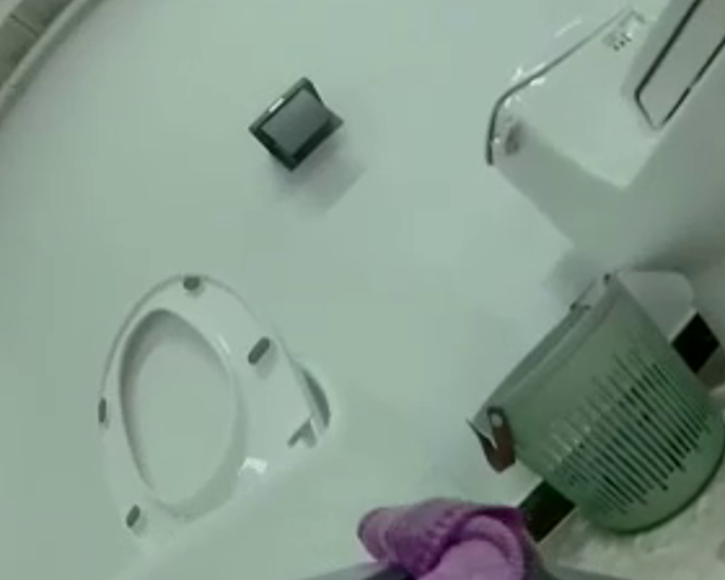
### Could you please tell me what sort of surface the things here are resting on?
They are on a smooth, pale, plain surface.

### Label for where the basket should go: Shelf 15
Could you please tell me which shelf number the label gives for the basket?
Shelf 15

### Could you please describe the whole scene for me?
The photo is a tilted view of a pale surface with a white oval ring that looks like a toilet seat and a small dark square object. A green slotted basket with a brown tab and a white appliance-like object are on the right. Something purple and fabric-like shows at the bottom edge.

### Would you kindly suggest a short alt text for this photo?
Tilted view of household items on a pale surface

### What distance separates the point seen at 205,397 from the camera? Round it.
21 inches or so.

